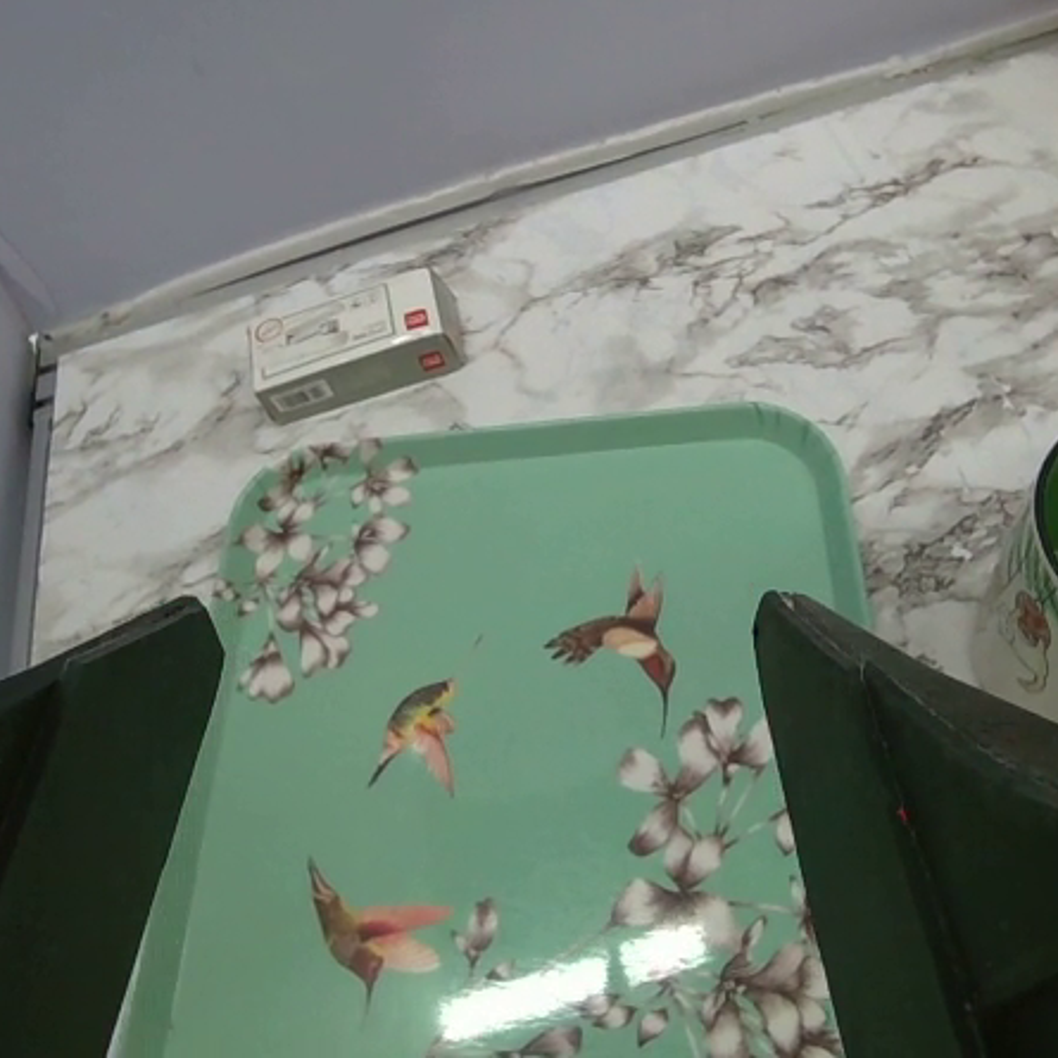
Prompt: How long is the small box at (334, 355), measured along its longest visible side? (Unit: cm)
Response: 11.7

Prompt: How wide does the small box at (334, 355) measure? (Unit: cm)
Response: 5.6

